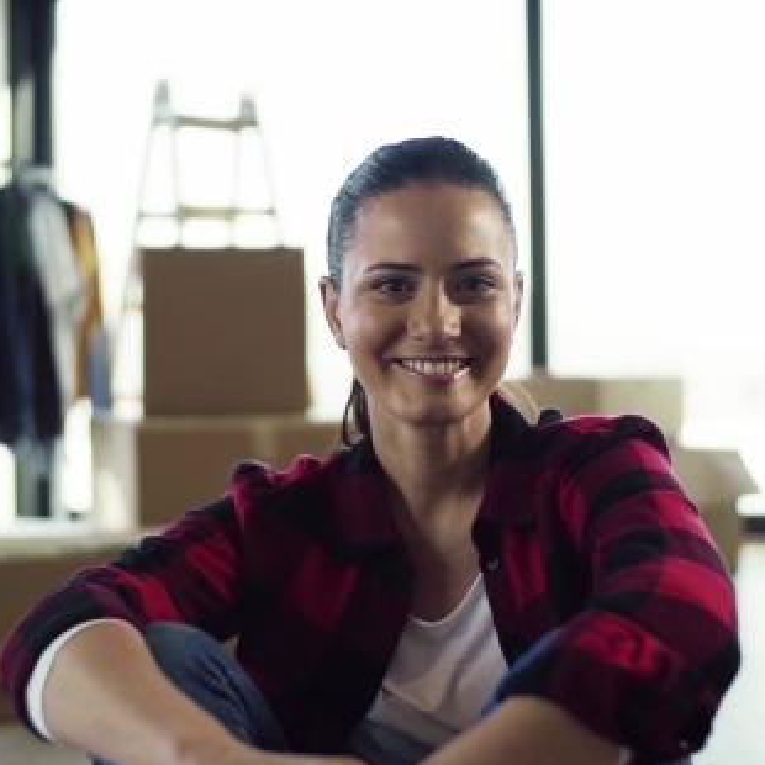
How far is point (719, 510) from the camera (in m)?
3.90
